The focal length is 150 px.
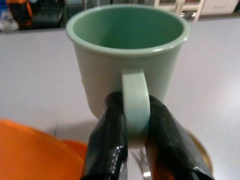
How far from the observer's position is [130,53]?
2.96 inches

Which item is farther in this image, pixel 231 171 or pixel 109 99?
pixel 231 171

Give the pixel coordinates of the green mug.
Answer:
(127, 56)

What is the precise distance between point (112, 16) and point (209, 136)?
0.626ft

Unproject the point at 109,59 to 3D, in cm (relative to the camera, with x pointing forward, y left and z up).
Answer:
(8.0, 0.6, 1.6)

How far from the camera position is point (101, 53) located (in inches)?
3.17

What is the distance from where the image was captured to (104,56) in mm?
81

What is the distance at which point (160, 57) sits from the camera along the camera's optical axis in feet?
0.265

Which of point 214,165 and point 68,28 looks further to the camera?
point 214,165

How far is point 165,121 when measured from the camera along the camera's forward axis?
0.207 ft

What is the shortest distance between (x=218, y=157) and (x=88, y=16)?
0.687 feet

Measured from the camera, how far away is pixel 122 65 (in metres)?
0.081

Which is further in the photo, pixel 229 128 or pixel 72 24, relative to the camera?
pixel 229 128

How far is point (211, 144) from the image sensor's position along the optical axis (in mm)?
191

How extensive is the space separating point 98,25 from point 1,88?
0.224m

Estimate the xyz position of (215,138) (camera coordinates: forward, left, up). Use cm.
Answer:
(19.9, -12.6, -6.6)

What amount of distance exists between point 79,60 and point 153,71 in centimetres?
5.1

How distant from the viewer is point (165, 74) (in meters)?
0.099
